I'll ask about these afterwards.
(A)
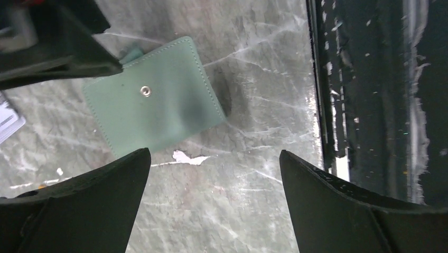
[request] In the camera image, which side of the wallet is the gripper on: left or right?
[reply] right
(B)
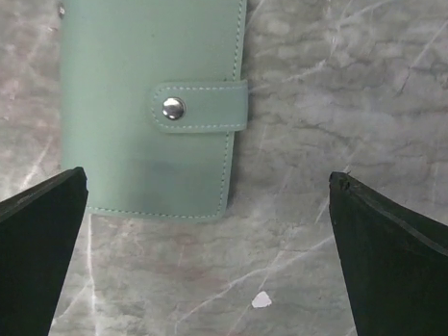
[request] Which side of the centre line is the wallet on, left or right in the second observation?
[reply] left
